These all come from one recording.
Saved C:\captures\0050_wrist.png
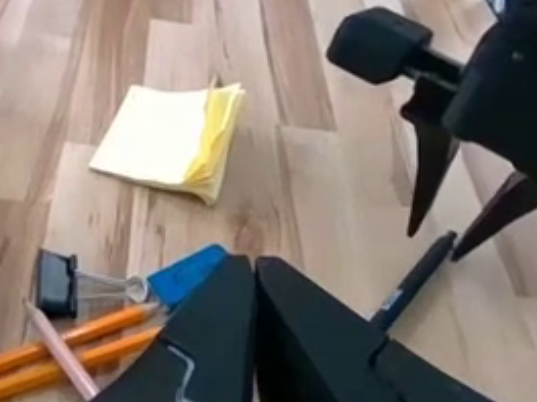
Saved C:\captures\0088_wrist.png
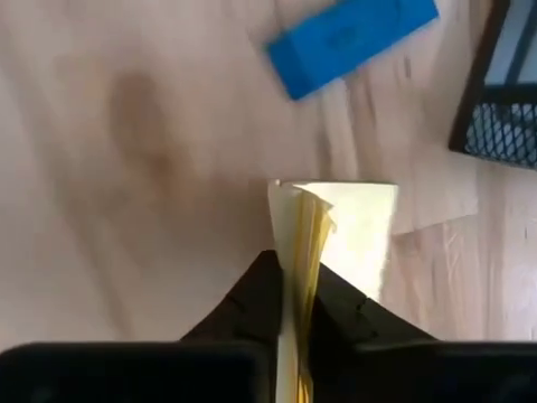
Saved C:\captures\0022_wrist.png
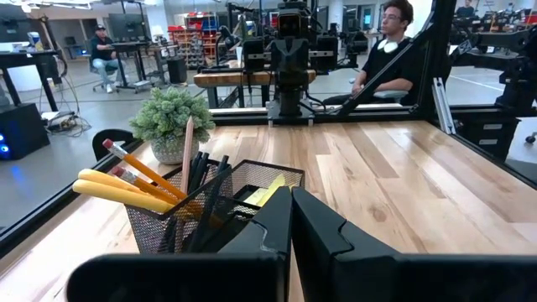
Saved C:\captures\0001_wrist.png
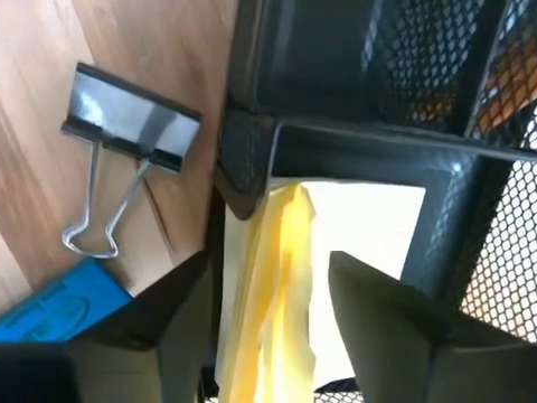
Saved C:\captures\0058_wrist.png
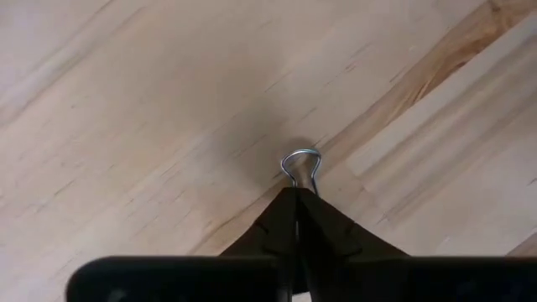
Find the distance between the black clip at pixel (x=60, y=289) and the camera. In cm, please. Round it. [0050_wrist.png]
Somewhere near 30 cm.
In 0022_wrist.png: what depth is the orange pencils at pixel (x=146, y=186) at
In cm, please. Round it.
Roughly 23 cm.
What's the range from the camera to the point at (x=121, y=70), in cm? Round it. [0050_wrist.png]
About 43 cm.
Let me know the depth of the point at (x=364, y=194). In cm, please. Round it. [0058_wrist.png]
Roughly 10 cm from the viewpoint.
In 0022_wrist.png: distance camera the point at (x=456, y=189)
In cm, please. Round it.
42 cm, roughly.
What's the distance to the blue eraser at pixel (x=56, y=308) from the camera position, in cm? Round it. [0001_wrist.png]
Its depth is about 10 cm.
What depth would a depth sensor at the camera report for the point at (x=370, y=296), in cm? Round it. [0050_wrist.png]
Close to 35 cm.
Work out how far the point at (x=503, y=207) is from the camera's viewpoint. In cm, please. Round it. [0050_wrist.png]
The depth is 36 cm.
